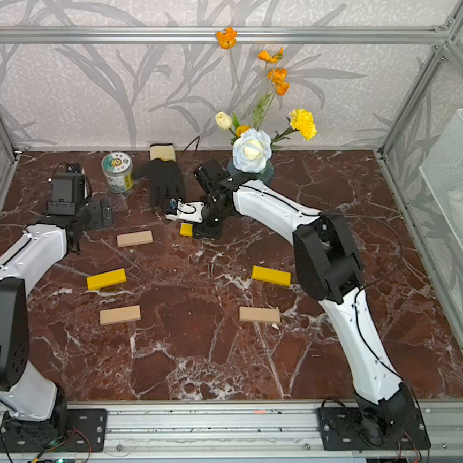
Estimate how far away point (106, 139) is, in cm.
125.2
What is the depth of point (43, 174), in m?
1.180
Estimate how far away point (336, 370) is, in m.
0.826
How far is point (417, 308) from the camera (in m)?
0.913
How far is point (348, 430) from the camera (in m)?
0.746
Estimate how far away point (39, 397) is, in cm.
60.9
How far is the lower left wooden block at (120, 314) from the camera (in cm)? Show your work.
Real size ≈ 9.2 cm
Edges: (100, 317), (140, 312)
Size in the image = √((140 − 100)² + (317 − 312)²) = 40 px
Focal length ≈ 390 px
Depth = focal length × real size ÷ size in the image = 390 × 9.2 ÷ 40 = 89.7 cm
